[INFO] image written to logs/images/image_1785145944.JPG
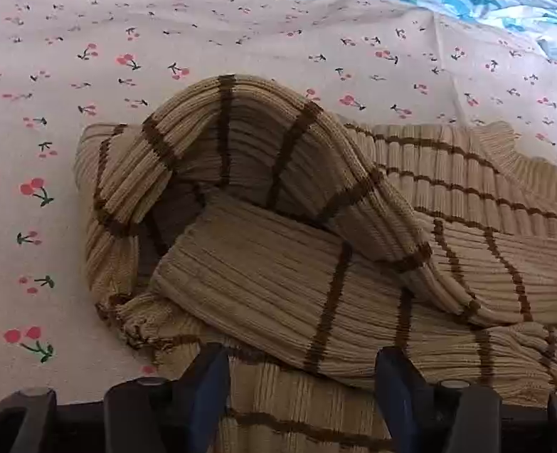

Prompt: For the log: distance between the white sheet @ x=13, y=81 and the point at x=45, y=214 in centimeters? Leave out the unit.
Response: 13

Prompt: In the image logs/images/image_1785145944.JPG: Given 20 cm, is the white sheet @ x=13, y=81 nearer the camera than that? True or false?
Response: false

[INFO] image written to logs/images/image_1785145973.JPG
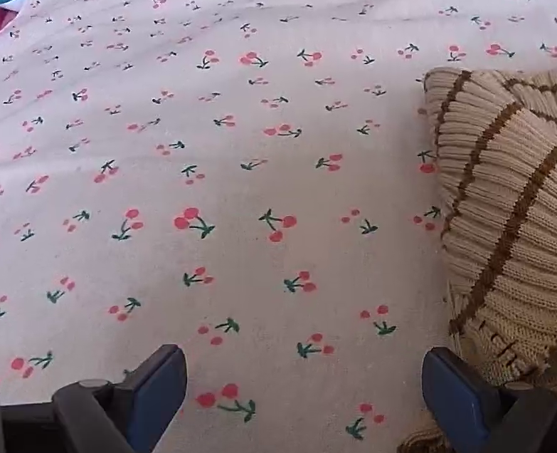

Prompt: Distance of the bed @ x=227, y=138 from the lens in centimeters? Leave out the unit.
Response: 27

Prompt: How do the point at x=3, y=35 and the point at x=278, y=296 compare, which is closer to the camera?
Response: point at x=278, y=296

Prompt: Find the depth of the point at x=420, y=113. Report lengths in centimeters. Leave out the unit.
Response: 26

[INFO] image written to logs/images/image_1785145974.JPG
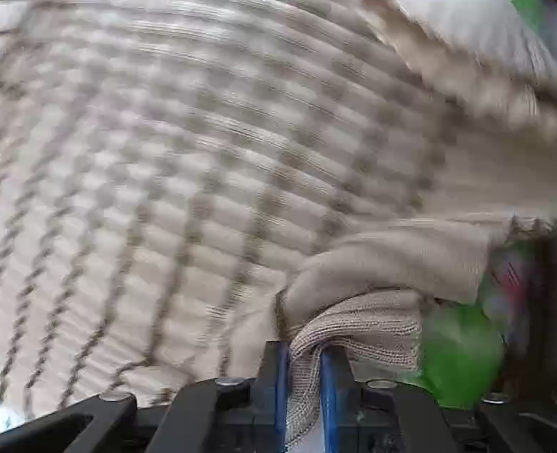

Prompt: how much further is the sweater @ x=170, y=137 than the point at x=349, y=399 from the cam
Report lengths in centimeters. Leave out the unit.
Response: 15

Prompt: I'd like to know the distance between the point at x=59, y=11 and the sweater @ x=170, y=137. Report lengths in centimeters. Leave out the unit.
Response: 14

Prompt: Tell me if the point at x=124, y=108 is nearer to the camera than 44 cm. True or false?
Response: true

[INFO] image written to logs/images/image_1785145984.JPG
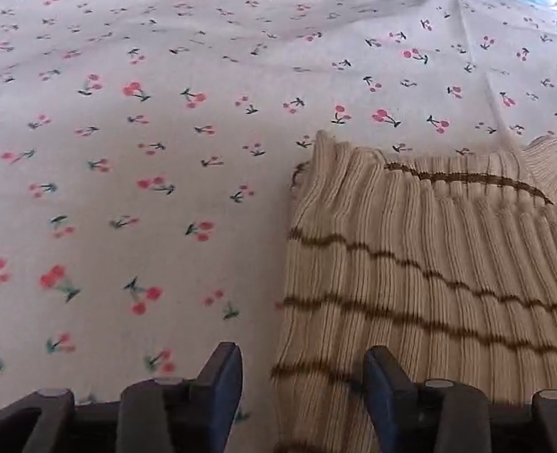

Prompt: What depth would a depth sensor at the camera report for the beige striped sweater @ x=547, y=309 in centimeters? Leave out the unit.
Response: 20

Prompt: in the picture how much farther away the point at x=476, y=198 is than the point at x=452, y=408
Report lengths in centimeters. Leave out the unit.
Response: 17

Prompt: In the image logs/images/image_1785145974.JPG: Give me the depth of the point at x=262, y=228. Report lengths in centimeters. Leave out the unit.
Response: 23

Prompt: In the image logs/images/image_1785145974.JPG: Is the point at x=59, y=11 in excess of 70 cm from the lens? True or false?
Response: false

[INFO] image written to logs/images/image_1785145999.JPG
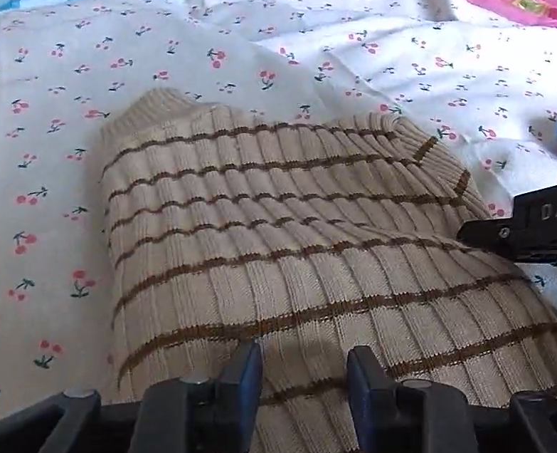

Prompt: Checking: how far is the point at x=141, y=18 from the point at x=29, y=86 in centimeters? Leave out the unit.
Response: 11

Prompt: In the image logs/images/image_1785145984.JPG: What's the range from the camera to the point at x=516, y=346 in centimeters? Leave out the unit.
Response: 18

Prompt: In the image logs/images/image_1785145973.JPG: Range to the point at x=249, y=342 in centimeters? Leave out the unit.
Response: 18

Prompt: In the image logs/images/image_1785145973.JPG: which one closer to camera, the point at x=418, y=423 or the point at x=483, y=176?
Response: point at x=418, y=423

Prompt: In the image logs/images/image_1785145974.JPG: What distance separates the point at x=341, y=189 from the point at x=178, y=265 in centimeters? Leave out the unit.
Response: 8

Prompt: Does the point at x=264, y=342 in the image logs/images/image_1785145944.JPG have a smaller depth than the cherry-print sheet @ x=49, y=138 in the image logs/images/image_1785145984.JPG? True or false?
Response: true

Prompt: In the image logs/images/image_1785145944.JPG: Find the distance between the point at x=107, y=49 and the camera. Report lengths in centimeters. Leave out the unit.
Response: 35

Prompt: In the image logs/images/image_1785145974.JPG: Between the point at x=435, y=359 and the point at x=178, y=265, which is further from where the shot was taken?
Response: point at x=178, y=265

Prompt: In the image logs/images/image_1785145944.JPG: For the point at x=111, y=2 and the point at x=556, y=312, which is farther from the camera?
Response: point at x=111, y=2

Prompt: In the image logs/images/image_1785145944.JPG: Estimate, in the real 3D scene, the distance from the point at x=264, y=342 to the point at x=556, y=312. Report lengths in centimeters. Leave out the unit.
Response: 13

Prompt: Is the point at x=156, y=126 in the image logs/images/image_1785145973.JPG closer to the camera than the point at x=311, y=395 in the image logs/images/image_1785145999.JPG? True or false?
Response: false

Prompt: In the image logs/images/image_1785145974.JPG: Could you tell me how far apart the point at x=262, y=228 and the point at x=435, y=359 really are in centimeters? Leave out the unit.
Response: 10

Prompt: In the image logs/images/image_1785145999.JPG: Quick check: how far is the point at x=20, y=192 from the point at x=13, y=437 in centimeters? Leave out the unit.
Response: 24

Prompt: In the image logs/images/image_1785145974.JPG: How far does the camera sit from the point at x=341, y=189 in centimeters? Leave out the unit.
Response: 23

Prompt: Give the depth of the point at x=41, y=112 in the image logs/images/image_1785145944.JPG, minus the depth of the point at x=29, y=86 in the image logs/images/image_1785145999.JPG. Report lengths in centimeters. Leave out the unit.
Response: -10

